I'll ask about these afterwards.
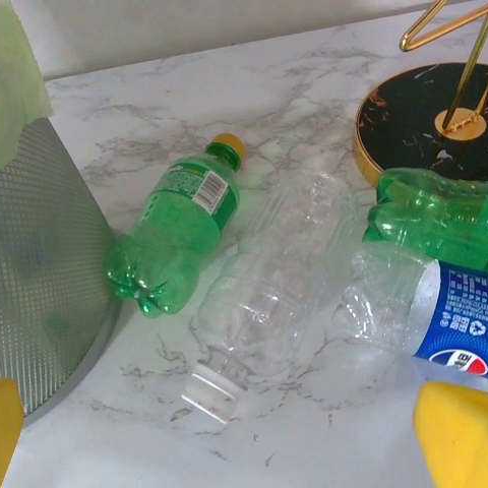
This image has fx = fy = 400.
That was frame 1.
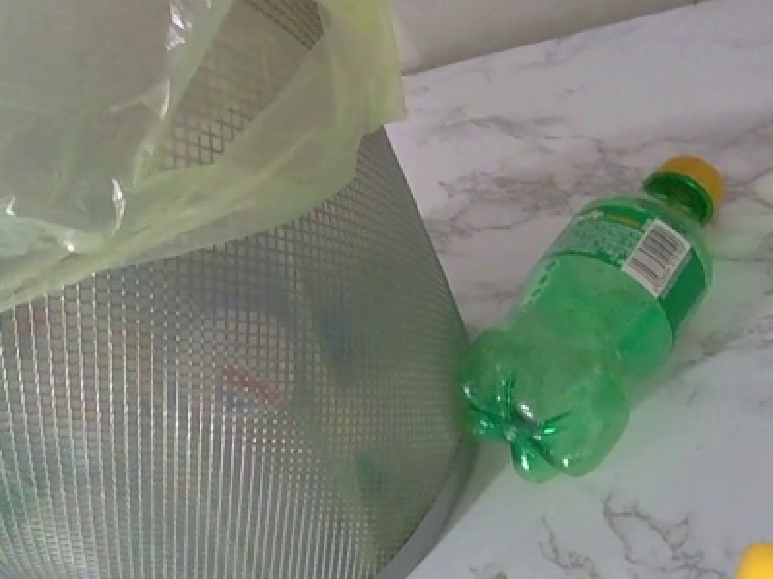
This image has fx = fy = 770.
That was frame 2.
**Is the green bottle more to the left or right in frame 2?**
right

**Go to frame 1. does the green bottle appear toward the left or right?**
left

